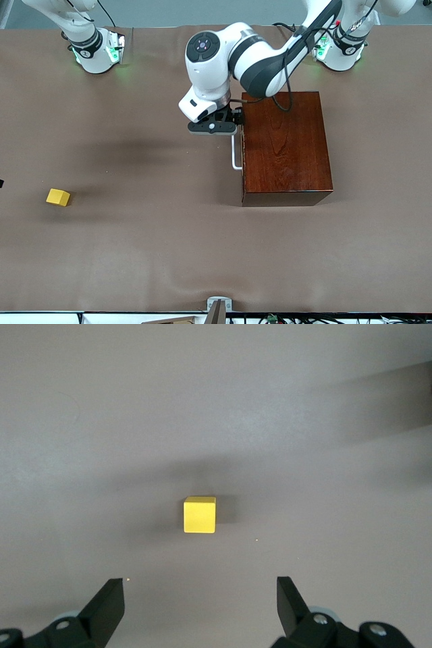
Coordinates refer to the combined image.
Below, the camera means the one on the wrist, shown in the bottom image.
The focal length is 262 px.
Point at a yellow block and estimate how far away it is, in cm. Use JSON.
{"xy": [199, 514], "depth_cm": 41.0}
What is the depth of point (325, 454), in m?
0.439
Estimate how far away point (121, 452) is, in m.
0.446
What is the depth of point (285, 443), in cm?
43.8
